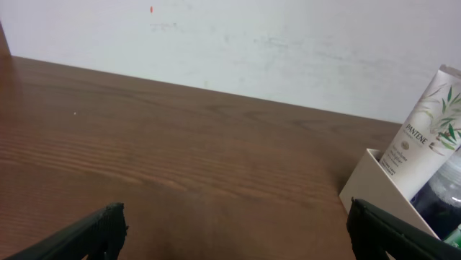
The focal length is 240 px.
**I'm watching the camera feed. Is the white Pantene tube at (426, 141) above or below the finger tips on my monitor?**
Above.

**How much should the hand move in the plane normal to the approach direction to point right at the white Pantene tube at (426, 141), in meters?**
Right: 0.198 m and down: 0.041 m.

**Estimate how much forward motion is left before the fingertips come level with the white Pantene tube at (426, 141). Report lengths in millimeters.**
Approx. 137 mm.

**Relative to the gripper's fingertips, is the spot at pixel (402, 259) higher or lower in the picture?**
Lower.

